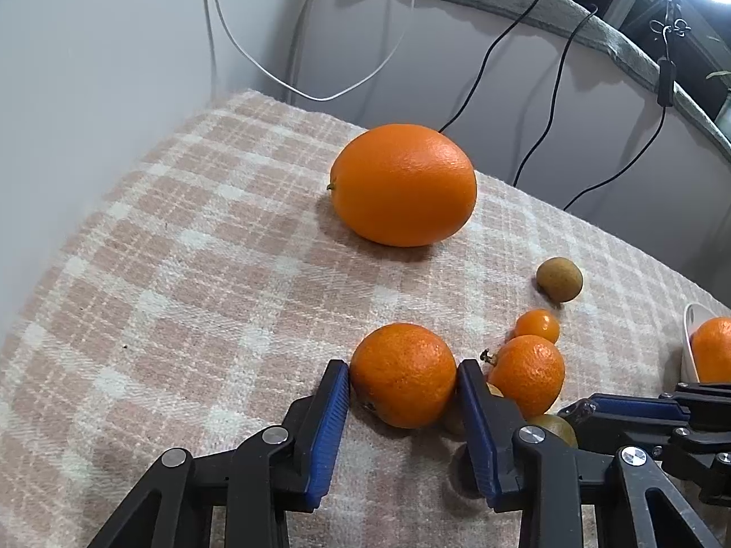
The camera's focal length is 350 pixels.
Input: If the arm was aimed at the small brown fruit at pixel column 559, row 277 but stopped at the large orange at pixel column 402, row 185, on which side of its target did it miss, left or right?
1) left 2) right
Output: 1
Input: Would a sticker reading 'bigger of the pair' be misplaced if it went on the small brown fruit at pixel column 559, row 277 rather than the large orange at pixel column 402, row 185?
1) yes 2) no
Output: 1
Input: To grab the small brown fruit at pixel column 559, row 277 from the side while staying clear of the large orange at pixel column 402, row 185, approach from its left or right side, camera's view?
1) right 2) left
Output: 1
